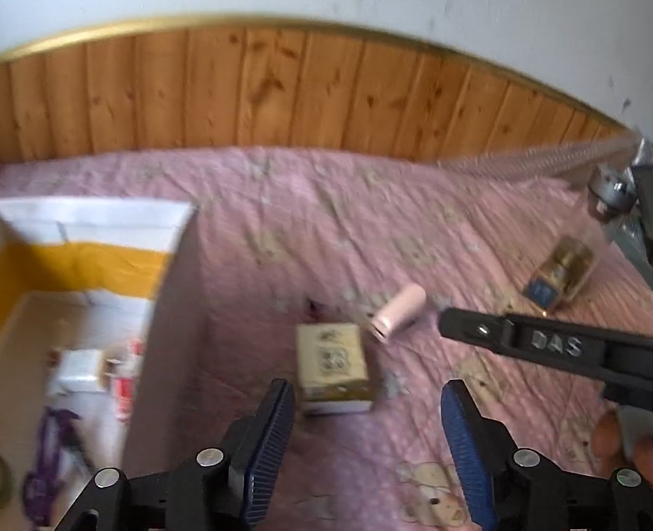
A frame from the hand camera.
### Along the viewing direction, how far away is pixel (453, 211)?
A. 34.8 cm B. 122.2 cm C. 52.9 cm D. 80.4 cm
C

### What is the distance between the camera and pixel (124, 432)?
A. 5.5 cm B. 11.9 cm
B

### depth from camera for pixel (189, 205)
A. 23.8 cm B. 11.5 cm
A

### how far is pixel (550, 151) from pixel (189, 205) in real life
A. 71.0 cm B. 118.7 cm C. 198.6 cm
A

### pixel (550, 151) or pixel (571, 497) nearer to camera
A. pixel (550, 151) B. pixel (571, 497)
B

